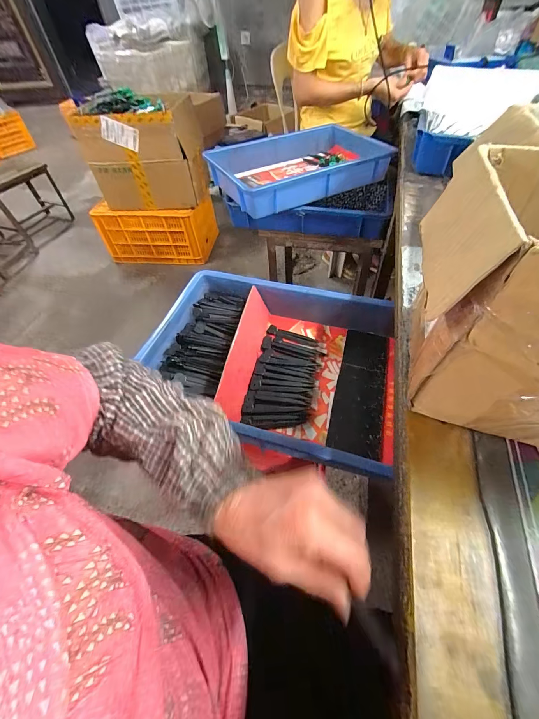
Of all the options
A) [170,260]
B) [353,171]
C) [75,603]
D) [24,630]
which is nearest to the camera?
[24,630]

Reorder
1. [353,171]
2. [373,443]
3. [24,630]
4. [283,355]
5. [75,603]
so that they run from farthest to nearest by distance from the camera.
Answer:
[353,171] → [283,355] → [373,443] → [75,603] → [24,630]

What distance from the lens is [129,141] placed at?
119.4cm

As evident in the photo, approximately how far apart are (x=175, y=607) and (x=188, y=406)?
179 millimetres

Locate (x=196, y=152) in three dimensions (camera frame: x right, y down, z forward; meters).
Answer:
(-0.311, -0.916, 1.249)

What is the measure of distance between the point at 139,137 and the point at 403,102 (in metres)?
1.021

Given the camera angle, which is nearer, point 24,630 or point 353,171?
point 24,630

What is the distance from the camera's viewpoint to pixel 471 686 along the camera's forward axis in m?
0.180

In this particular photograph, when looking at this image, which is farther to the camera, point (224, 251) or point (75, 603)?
point (224, 251)

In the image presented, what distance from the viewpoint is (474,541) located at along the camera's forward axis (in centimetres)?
21.8

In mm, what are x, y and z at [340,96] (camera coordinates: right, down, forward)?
(241, -892, 921)

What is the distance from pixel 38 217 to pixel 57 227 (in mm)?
172

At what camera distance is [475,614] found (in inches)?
7.67

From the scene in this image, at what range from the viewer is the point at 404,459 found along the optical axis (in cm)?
25.9

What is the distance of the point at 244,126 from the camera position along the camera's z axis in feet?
7.210

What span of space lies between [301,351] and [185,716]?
0.419 meters

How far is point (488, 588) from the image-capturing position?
0.201 meters

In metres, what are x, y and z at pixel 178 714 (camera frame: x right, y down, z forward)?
(-0.063, 0.251, 0.237)

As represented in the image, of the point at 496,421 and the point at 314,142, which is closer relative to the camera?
the point at 496,421

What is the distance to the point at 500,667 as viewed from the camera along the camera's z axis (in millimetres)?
182

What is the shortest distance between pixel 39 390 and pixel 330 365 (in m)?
0.395

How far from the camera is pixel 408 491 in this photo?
244 mm

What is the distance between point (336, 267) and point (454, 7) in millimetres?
1598
